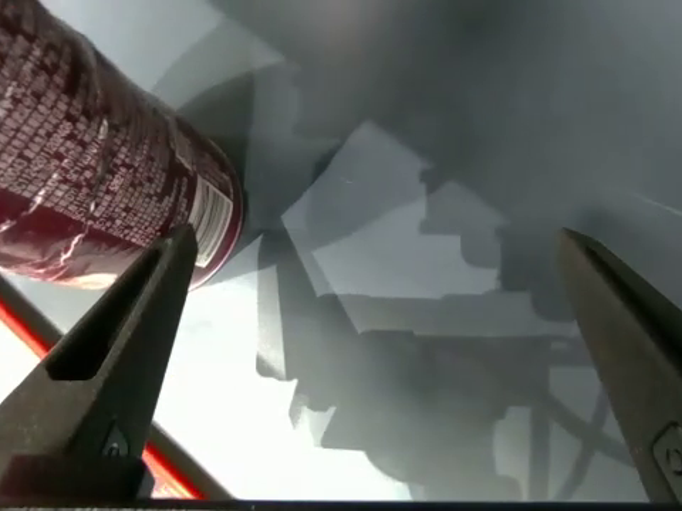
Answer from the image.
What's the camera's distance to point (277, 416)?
18 cm
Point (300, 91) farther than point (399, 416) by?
3 cm
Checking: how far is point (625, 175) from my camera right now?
18 cm
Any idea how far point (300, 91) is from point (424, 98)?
5 cm
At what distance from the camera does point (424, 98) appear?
19 cm
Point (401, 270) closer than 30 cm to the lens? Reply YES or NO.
YES
